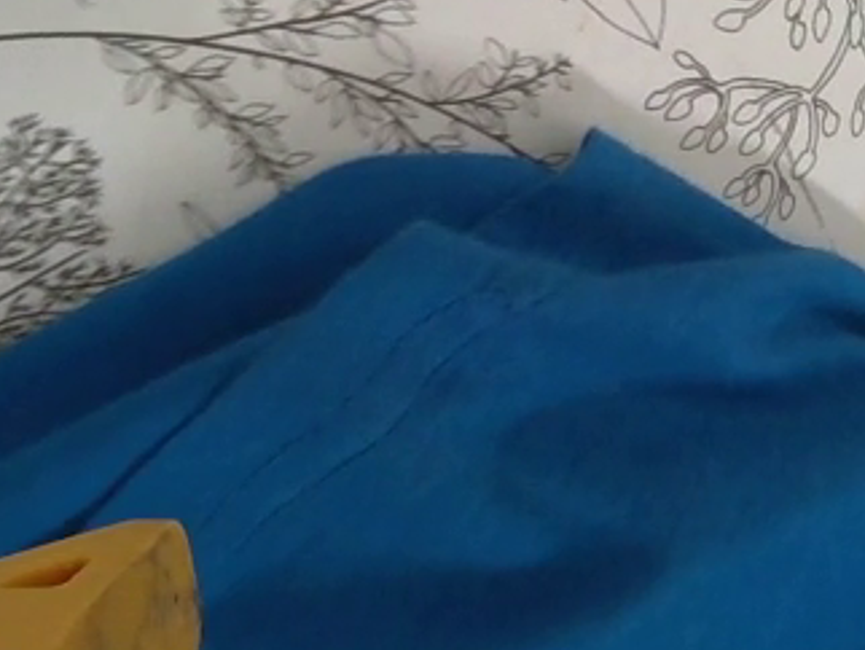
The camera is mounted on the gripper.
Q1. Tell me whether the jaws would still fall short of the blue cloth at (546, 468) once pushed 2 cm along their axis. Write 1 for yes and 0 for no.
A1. 1

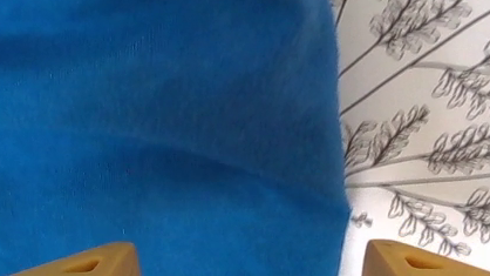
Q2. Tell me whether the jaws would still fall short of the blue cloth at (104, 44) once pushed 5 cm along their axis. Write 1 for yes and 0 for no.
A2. 0

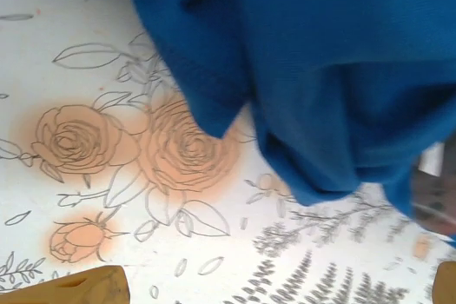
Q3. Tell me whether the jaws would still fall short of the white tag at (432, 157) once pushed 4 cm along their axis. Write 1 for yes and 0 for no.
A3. 1

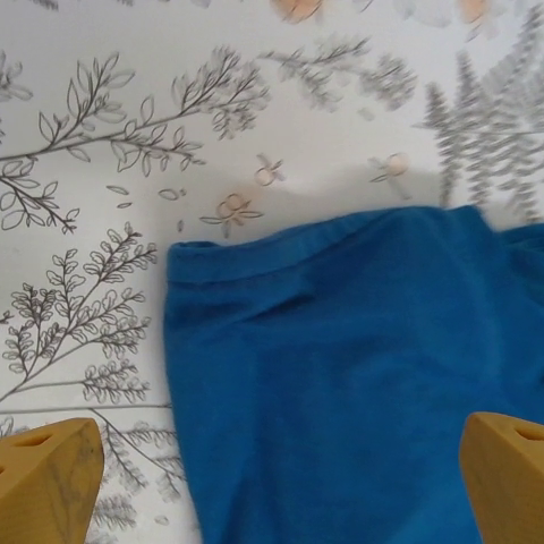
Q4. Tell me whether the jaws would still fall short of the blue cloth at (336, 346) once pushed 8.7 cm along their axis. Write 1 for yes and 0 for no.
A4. 0

